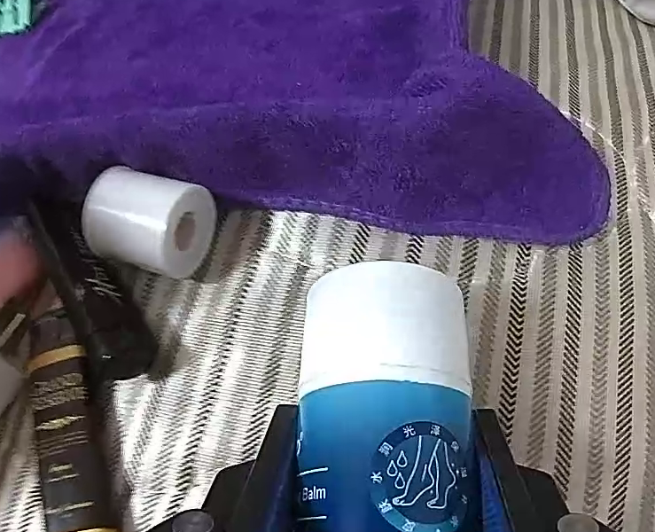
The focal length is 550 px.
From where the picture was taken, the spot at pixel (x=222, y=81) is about 8in away.
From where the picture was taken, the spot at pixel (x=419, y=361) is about 4in away.
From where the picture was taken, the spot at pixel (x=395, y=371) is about 4in away.
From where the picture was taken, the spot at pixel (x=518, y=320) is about 6in away.
